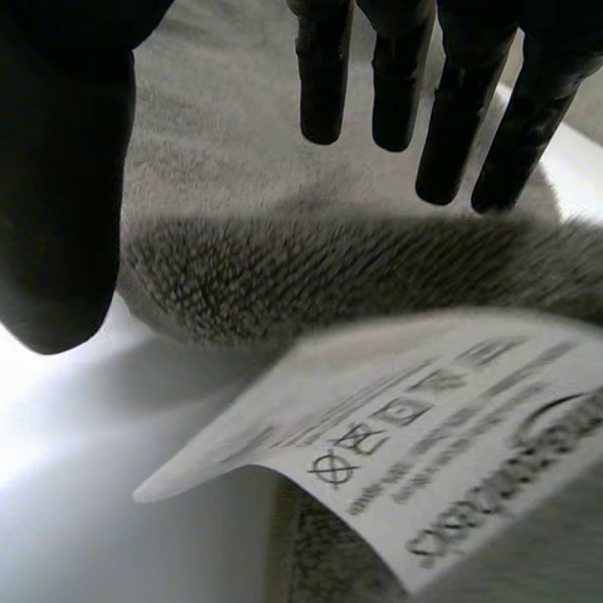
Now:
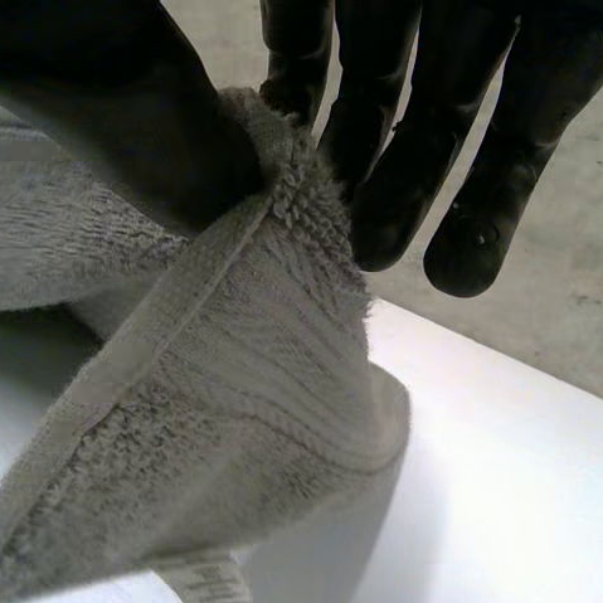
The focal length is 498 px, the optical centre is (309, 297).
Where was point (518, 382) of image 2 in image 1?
out of view
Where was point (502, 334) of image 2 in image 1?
out of view
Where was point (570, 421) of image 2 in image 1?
out of view
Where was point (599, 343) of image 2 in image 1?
out of view
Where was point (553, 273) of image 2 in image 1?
out of view
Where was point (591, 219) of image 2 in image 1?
out of view
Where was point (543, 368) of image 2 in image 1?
out of view
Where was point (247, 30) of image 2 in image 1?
out of view
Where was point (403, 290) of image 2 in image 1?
out of view
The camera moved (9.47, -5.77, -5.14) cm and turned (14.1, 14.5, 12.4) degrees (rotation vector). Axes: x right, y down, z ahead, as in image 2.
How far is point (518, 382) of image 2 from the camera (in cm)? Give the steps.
Match in image 1: out of view, so can't triangulate
Estimated depth ≈ 60.3 cm
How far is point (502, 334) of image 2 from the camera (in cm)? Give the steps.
Match in image 1: out of view, so can't triangulate
Estimated depth ≈ 66.2 cm
